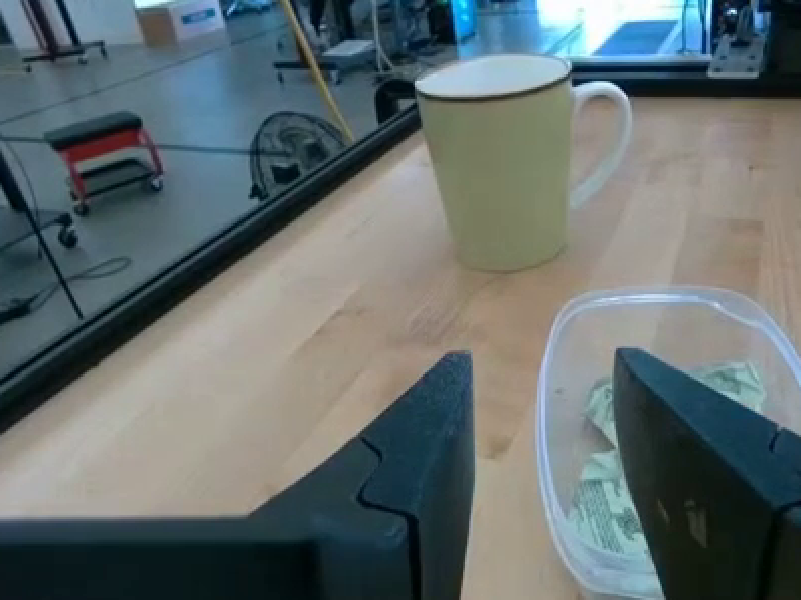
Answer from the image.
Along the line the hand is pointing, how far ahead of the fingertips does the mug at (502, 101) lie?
26.6 centimeters
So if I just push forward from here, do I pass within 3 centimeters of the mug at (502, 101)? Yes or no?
yes
